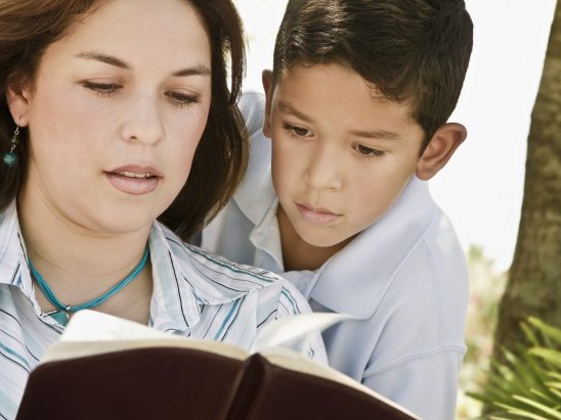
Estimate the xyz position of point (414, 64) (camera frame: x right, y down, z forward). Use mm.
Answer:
(319, -347, 2531)

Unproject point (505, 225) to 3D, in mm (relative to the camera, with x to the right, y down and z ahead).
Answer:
(1248, 85, 5895)

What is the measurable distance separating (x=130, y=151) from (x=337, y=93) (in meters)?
0.57

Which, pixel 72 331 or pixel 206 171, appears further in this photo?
pixel 206 171

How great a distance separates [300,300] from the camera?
101 inches

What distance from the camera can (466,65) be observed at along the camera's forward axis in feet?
9.07

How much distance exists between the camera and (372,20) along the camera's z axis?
2.49m

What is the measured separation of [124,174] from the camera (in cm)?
216

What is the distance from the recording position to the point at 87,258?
7.66 ft

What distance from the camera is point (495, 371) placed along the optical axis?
3589mm

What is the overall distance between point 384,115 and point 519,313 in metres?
1.33

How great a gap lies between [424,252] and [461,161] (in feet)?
11.8

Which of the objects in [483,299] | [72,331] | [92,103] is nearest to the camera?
[72,331]

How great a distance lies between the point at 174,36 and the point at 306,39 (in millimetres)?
460

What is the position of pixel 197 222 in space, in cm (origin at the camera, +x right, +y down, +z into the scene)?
(-22, 3, 278)

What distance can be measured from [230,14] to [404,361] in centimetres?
100

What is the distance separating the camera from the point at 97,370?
4.82ft

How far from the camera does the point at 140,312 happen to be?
95.7 inches

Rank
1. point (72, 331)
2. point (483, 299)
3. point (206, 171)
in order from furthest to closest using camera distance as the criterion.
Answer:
1. point (483, 299)
2. point (206, 171)
3. point (72, 331)

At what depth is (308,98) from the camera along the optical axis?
2.50 meters

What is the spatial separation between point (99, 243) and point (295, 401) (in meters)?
0.95

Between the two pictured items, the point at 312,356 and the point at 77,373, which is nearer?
the point at 77,373

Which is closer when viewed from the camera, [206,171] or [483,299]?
[206,171]
